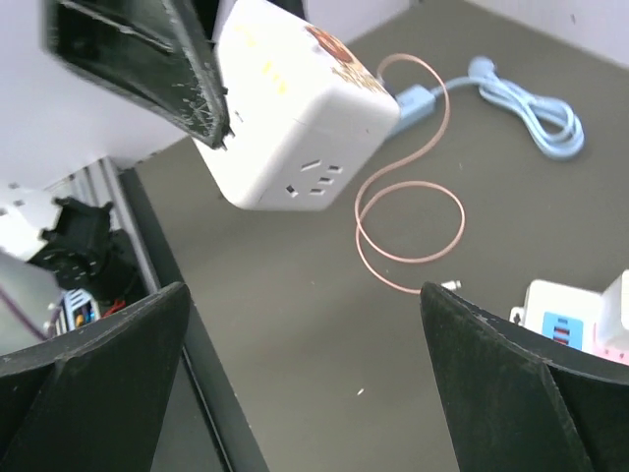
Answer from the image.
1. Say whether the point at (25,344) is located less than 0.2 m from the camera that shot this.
No
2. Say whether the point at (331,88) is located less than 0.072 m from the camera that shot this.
No
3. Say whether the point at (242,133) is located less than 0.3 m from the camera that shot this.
Yes
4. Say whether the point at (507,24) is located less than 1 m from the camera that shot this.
Yes
